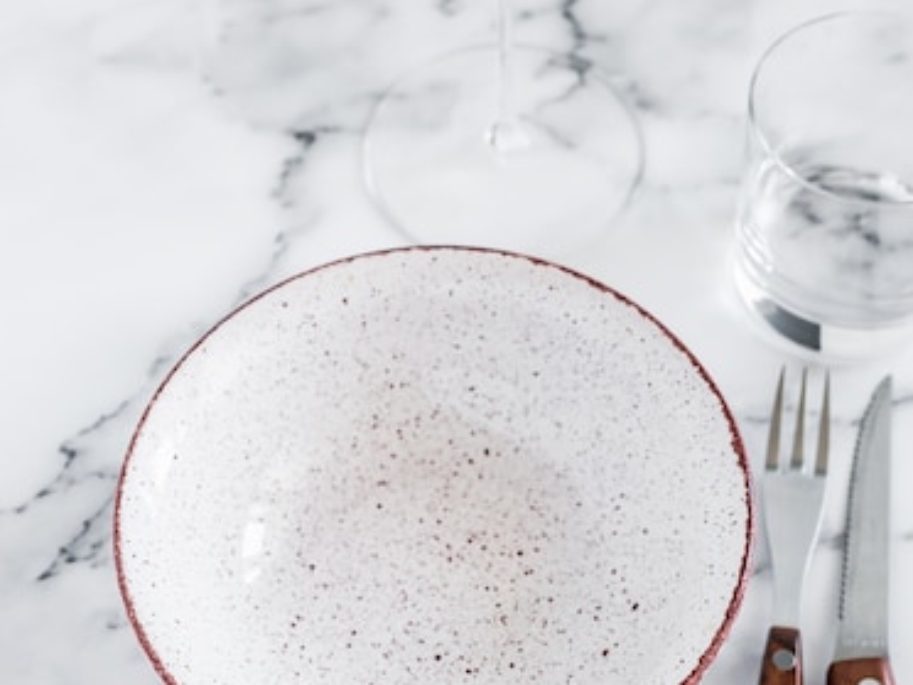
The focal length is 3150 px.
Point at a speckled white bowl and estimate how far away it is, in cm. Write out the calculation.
Pixel: (435, 538)
Opposite edges: (116, 548), (749, 524)
Size in the image = sqrt((749 - 116)**2 + (548 - 524)**2) = 633 px
Actual size ~ 19.0 cm
Distance from the camera = focal length * actual size / size in the image = 3150 * 19.0 / 633 = 94.5 cm
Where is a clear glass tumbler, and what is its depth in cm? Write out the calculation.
Pixel: (860, 178)
Opposite edges: (816, 349), (901, 18)
Size in the image = sqrt((901 - 816)**2 + (349 - 18)**2) = 342 px
Actual size ~ 11.6 cm
Distance from the camera = focal length * actual size / size in the image = 3150 * 11.6 / 342 = 106.8 cm
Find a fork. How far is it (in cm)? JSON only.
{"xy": [781, 683], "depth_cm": 92.1}
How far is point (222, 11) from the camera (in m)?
1.137
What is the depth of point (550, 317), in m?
0.963
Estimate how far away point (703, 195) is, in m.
1.079
